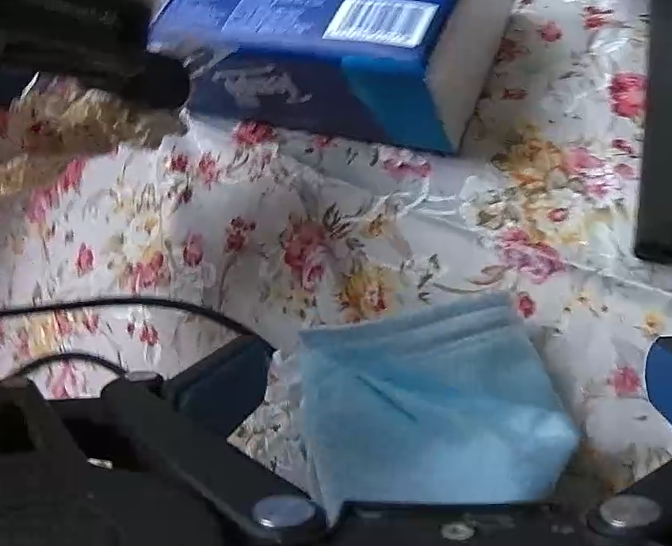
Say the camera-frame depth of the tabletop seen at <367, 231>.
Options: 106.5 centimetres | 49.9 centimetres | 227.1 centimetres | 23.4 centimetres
23.4 centimetres

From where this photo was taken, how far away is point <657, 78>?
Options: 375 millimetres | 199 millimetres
199 millimetres

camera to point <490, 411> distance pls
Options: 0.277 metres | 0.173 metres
0.173 metres

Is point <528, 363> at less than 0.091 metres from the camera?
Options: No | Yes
No

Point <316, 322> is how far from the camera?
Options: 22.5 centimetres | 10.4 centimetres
22.5 centimetres

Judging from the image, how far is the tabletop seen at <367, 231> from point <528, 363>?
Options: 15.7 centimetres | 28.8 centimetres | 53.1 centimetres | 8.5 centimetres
8.5 centimetres

